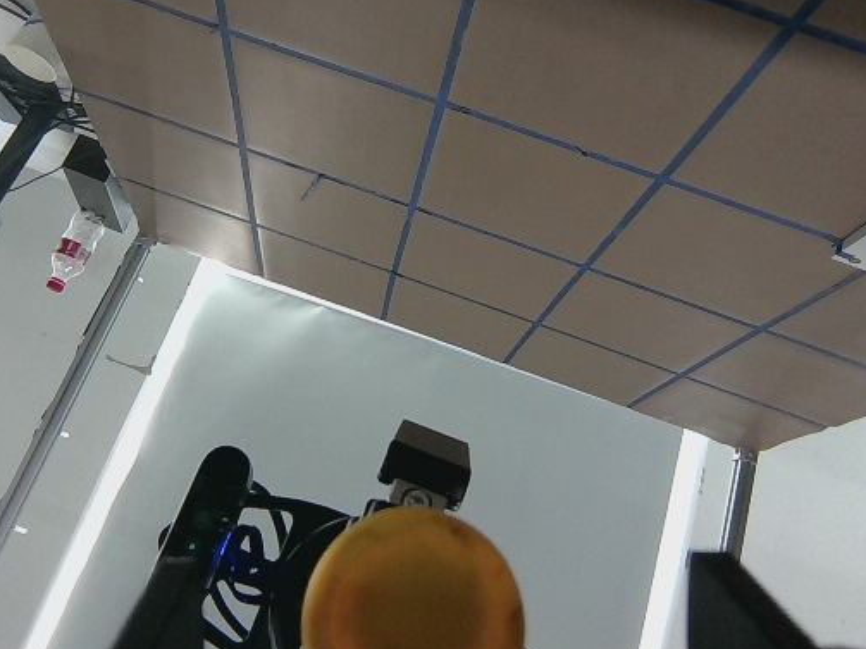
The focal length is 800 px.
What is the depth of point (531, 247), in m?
1.048
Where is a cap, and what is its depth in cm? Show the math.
Position in the image: (417, 606)
Edge pixels: (303, 602), (522, 602)
Apparent size = 522 − 303 = 219 px
True size ≈ 4.4 cm
Distance from the camera = focal length × true size / apparent size = 800 × 4.4 / 219 = 16.1 cm
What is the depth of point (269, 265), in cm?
143.6
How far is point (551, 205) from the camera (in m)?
0.937
